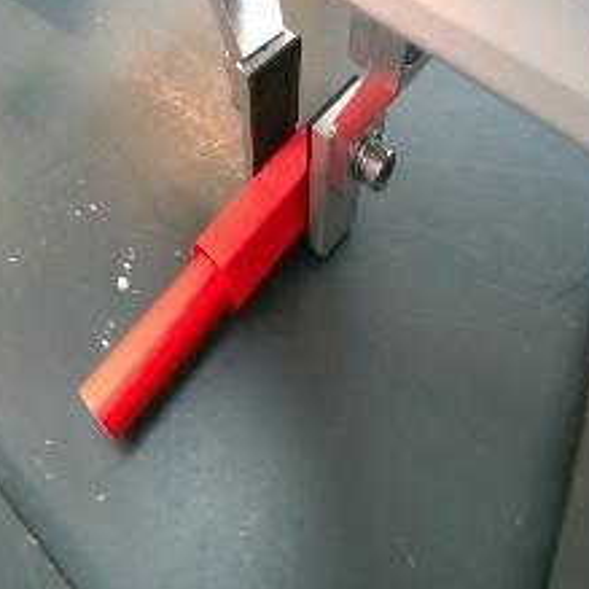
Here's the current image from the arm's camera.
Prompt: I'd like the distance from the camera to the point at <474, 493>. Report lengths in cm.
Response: about 11.7 cm

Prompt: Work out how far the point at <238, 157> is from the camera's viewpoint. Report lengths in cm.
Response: about 16.5 cm

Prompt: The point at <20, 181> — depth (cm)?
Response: about 16.1 cm

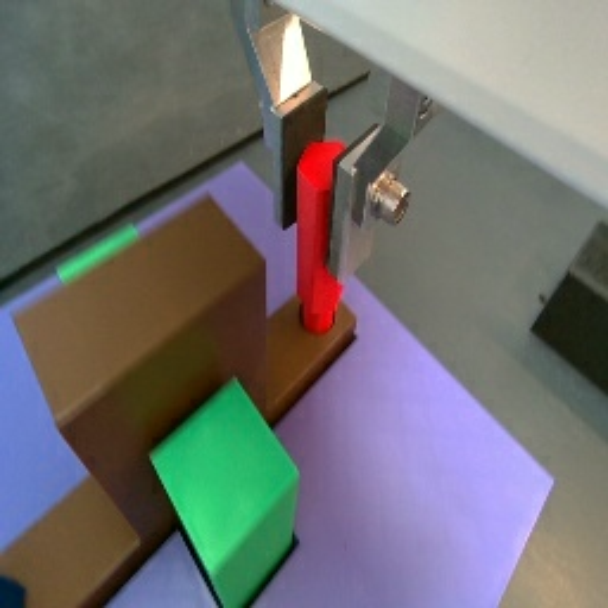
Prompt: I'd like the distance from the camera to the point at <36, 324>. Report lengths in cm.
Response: about 9.1 cm

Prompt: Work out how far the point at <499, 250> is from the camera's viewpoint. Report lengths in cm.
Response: about 31.8 cm

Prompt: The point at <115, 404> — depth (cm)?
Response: about 8.8 cm

